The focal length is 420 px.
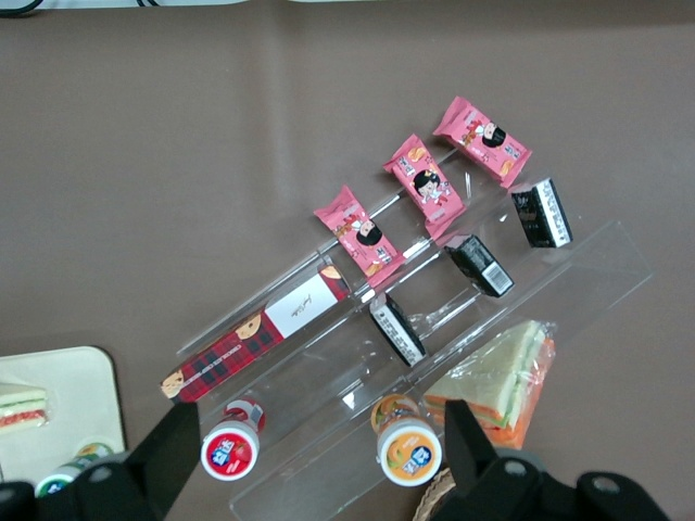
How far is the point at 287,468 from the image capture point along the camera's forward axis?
0.45 m

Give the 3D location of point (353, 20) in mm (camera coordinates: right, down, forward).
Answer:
(2, -332, 571)

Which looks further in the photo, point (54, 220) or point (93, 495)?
point (54, 220)

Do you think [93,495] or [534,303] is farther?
[534,303]

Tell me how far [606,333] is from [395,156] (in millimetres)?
412

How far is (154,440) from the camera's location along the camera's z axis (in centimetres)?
11.2

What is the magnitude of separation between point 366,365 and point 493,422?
26.4 centimetres

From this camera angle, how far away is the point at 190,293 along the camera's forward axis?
571mm

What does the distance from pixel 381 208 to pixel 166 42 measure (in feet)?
1.20

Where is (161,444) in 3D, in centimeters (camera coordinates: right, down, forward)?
(-5.1, 4.9, 11.1)

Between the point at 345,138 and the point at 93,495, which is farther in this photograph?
the point at 345,138

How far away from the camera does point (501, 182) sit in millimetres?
546

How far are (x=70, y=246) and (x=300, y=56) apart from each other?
0.40 metres

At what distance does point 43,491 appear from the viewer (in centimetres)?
48.1

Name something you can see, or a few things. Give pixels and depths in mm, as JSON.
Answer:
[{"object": "orange-lidded cup", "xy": [409, 449], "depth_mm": 362}]

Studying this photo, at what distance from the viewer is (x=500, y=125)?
0.59m

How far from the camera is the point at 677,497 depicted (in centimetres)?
63.4

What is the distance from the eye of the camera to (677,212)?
2.020ft
